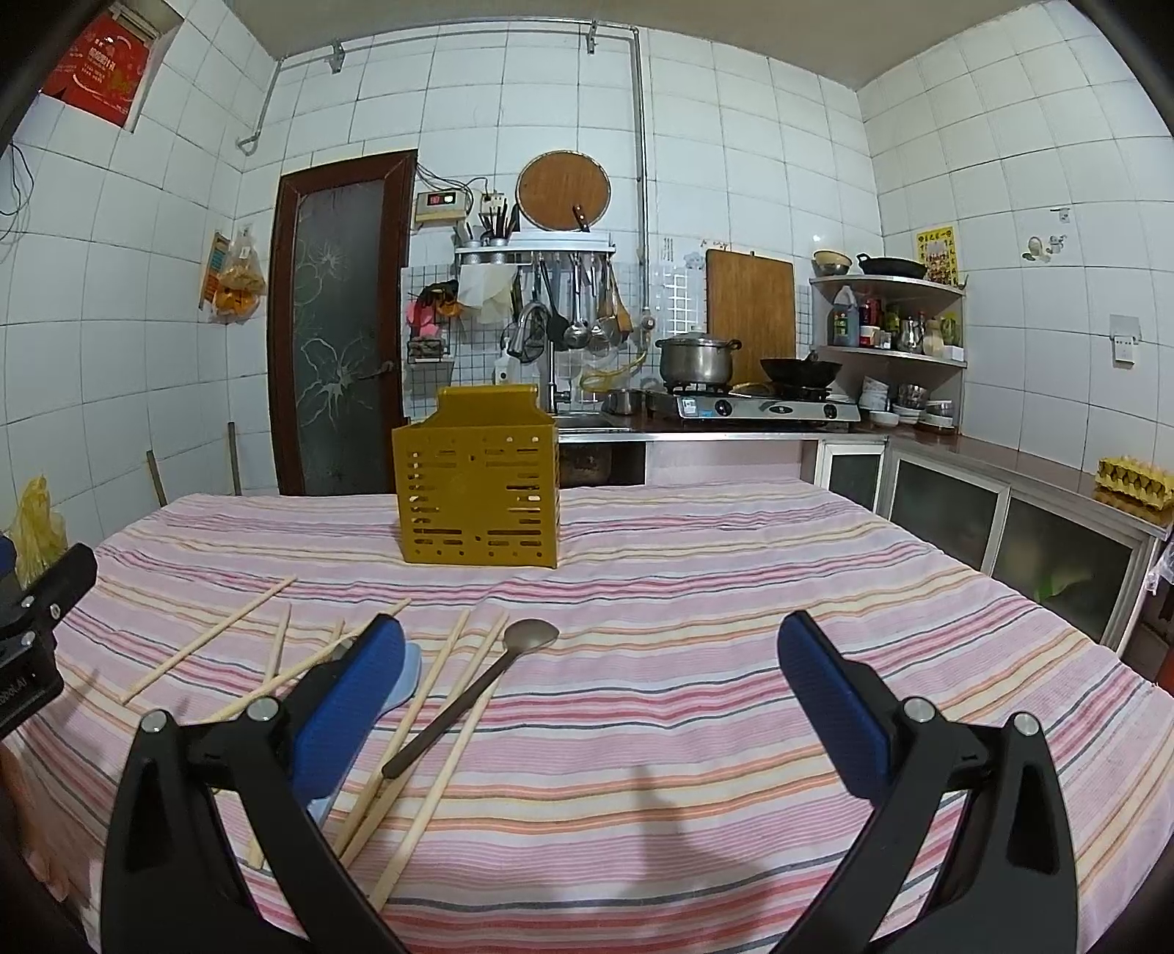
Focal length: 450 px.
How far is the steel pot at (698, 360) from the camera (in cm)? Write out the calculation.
True span ≈ 24.0 cm
Edge pixels: (659, 361), (733, 362)
Span in pixels = sqrt((733 - 659)^2 + (362 - 361)^2) = 74 px
Distance from the camera = focal length * true span / span in pixels = 450 * 24.0 / 74 = 145.9 cm
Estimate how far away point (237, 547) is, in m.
0.395
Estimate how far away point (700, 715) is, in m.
0.216
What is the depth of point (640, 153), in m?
1.506
